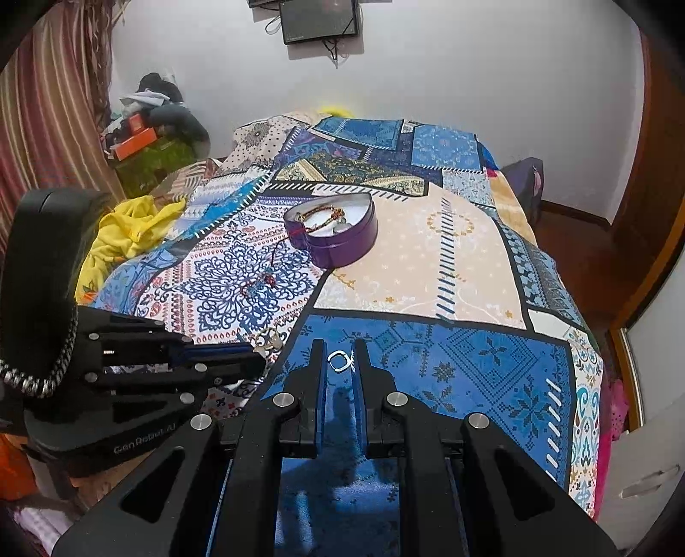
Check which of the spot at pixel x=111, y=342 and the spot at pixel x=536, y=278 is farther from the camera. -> spot at pixel x=536, y=278
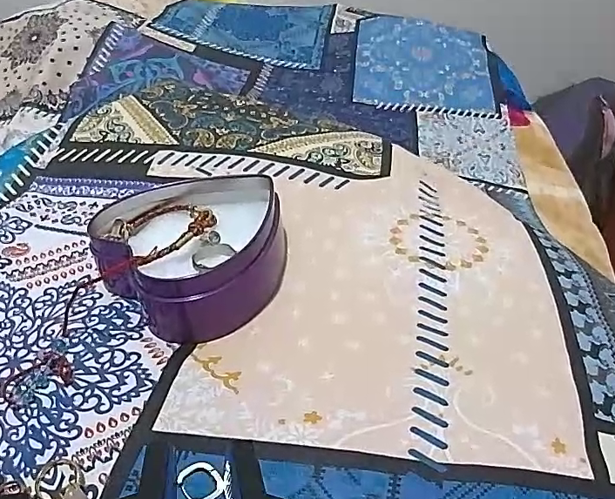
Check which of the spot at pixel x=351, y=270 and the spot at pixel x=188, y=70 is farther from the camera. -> spot at pixel x=188, y=70
